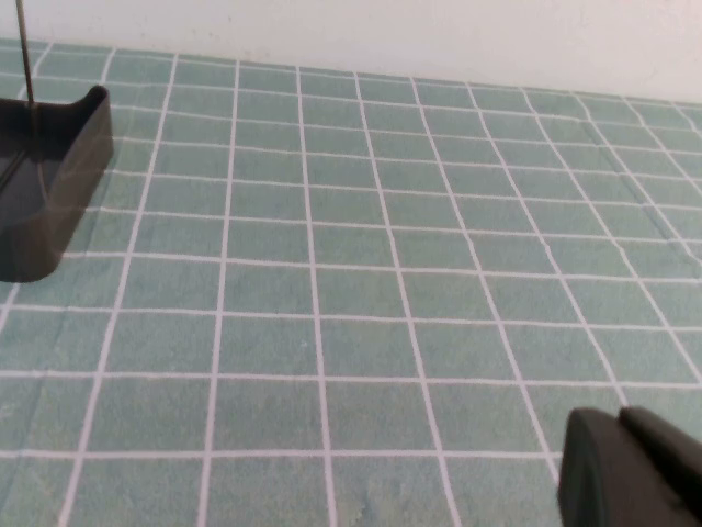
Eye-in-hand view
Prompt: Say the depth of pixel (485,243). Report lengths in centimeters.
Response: It's about 40.2 cm away.

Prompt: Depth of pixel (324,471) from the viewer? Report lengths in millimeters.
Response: Depth: 270 mm.

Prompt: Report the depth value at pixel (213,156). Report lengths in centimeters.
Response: Pixel (213,156) sits about 42.8 cm away.

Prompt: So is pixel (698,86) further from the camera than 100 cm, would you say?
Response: No.

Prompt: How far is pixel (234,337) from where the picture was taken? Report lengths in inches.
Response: Somewhere near 12.4 in.

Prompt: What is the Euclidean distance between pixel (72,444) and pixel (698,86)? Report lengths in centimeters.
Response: About 58.4 cm.

